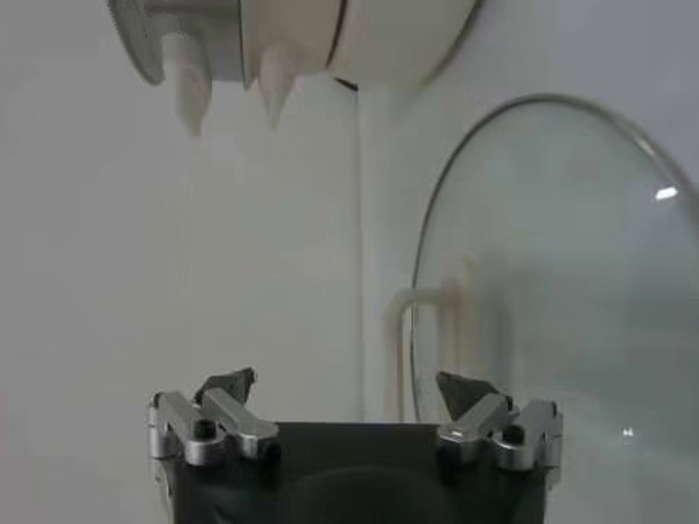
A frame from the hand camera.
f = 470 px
[INFO] depth to point 131,410: 58 cm.
[INFO] depth of point 547,271: 25 cm.
[INFO] direct distance point 335,245–point 131,410: 34 cm.
[INFO] point 335,245 vs point 460,64 farther: Point 335,245.
[INFO] point 504,33 camera depth: 29 cm.
[INFO] more distant: point 622,348 or point 219,190: Point 219,190.
[INFO] Distance (point 504,33, point 547,271): 15 cm.
